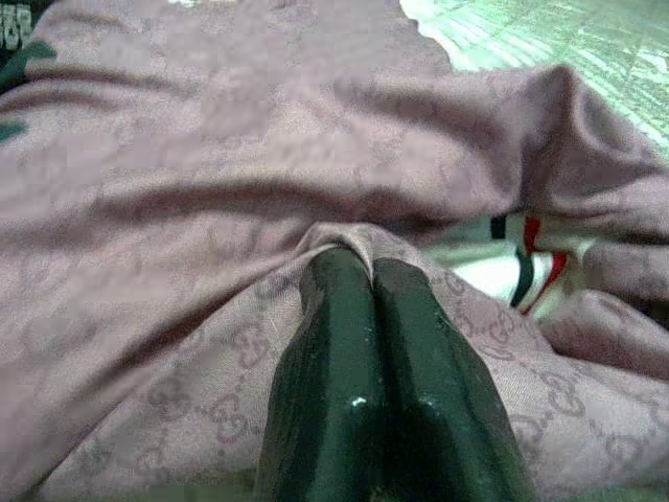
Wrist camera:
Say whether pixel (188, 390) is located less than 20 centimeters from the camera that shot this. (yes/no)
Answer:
Yes
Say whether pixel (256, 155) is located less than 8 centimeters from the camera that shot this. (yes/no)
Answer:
No
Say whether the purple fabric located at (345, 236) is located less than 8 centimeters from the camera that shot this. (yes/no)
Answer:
No
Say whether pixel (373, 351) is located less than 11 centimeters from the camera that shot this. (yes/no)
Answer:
Yes
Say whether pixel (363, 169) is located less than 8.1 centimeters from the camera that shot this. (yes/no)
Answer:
No
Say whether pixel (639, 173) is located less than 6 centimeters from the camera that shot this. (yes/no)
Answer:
No
